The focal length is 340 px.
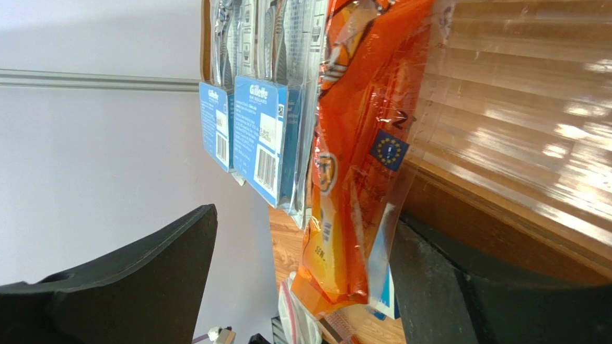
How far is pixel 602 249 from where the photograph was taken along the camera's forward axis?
0.291 ft

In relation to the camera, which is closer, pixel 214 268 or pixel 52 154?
pixel 52 154

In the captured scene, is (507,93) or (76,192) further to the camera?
(76,192)

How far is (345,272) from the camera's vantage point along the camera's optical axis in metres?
0.114

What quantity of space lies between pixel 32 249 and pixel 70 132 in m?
0.292

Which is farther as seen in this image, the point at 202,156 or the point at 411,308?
the point at 202,156

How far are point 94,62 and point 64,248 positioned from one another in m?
0.463

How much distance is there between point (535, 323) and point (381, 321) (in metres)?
0.612

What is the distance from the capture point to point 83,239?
0.829 m

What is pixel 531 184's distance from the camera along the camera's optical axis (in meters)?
0.102

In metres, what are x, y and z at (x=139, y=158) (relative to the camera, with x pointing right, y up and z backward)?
(-0.452, 0.035, -0.902)

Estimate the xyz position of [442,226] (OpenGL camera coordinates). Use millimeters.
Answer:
(52, -20, -128)

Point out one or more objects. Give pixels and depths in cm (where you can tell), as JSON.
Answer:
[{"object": "blister packs", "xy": [262, 131], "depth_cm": 21.0}, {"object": "orange bag", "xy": [362, 138]}]

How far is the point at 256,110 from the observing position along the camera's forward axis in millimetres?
217

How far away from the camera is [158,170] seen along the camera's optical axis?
36.38 inches

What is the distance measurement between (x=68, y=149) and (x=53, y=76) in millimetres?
182

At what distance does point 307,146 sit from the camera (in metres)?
0.187

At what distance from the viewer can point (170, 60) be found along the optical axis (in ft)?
2.840
